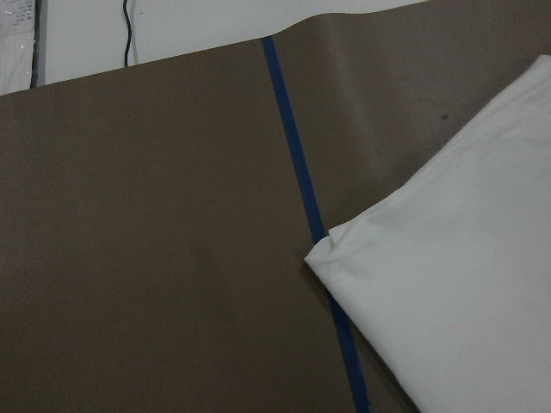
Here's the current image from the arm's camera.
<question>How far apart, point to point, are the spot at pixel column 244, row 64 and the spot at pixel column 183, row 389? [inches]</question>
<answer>10.6</answer>
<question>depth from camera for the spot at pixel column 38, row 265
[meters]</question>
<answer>0.313</answer>
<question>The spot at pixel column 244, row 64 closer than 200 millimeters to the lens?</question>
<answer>no</answer>
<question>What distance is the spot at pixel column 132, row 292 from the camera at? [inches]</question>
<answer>11.9</answer>
